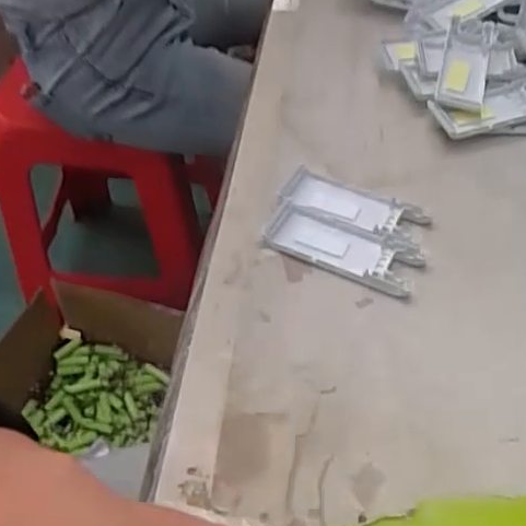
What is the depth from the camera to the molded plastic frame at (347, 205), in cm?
46.8
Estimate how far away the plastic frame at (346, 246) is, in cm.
44.2
